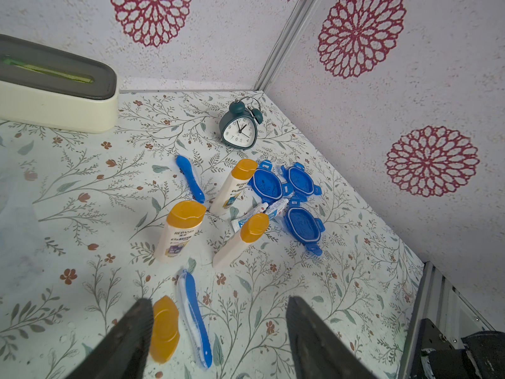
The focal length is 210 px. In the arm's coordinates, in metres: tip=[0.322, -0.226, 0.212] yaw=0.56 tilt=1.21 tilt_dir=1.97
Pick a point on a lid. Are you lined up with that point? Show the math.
Lid: pixel (1, 57)
Where the gripper would land, going straight down: (176, 338)
Offset right in the image ≈ -0.286 m
Offset up in the image ≈ 0.301 m
Image right, in the arm's axes = (cos(yaw), sin(yaw)) = (cos(0.56), sin(0.56)) = (0.847, 0.531)
Image up, in the arm's axes = (-sin(yaw), cos(yaw)) = (-0.531, 0.847)
Move = offset right * image right + offset up * image up = -0.286 * (0.847, 0.531) + 0.301 * (-0.531, 0.847) = (-0.402, 0.103) m
Goal = tip + move = (0.322, -0.226) + (-0.402, 0.103) = (-0.080, -0.123) m
Length of the move = sqrt((-0.402)^2 + 0.103^2) = 0.415 m
Lined up (within 0.02 m)? 0.415 >= 0.02, so no
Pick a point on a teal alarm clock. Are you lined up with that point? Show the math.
Teal alarm clock: pixel (238, 121)
Where the gripper would land, going straight down: (176, 338)
Offset right in the image ≈ 0.091 m
Offset up in the image ≈ 0.387 m
Image right, in the arm's axes = (cos(yaw), sin(yaw)) = (cos(0.56), sin(0.56)) = (0.847, 0.531)
Image up, in the arm's axes = (-sin(yaw), cos(yaw)) = (-0.531, 0.847)
Move = offset right * image right + offset up * image up = 0.091 * (0.847, 0.531) + 0.387 * (-0.531, 0.847) = (-0.128, 0.376) m
Goal = tip + move = (0.322, -0.226) + (-0.128, 0.376) = (0.194, 0.150) m
Length of the move = sqrt((-0.128)^2 + 0.376^2) = 0.397 m
Lined up (within 0.02 m)? 0.397 >= 0.02, so no
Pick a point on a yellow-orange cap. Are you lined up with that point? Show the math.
Yellow-orange cap: pixel (186, 215)
Where the gripper would land, going straight down: (176, 338)
Offset right in the image ≈ -0.005 m, ignoring height (the point only appears right of the landing spot because of the viewpoint)
Offset up in the image ≈ 0.103 m
Image right, in the arm's axes = (cos(yaw), sin(yaw)) = (cos(0.56), sin(0.56)) = (0.847, 0.531)
Image up, in the arm's axes = (-sin(yaw), cos(yaw)) = (-0.531, 0.847)
Move = offset right * image right + offset up * image up = -0.005 * (0.847, 0.531) + 0.103 * (-0.531, 0.847) = (-0.059, 0.085) m
Goal = tip + move = (0.322, -0.226) + (-0.059, 0.085) = (0.263, -0.141) m
Length of the move = sqrt((-0.059)^2 + 0.085^2) = 0.103 m
Lined up (within 0.02 m)? 0.103 >= 0.02, so no
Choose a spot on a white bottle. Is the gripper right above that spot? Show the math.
White bottle: pixel (243, 171)
Where the gripper would land, going straight down: (176, 338)
Offset right in the image ≈ 0.071 m
Offset up in the image ≈ 0.198 m
Image right, in the arm's axes = (cos(yaw), sin(yaw)) = (cos(0.56), sin(0.56)) = (0.847, 0.531)
Image up, in the arm's axes = (-sin(yaw), cos(yaw)) = (-0.531, 0.847)
Move = offset right * image right + offset up * image up = 0.071 * (0.847, 0.531) + 0.198 * (-0.531, 0.847) = (-0.045, 0.205) m
Goal = tip + move = (0.322, -0.226) + (-0.045, 0.205) = (0.277, -0.021) m
Length of the move = sqrt((-0.045)^2 + 0.205^2) = 0.210 m
Lined up (within 0.02 m)? 0.210 >= 0.02, so no
